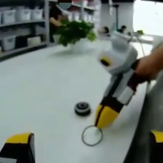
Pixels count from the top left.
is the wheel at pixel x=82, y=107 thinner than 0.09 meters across Yes.
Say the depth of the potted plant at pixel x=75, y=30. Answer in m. 0.841 meters.
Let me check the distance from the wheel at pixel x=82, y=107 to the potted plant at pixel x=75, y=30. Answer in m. 0.724 meters.
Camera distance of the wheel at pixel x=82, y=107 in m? 0.287 meters.
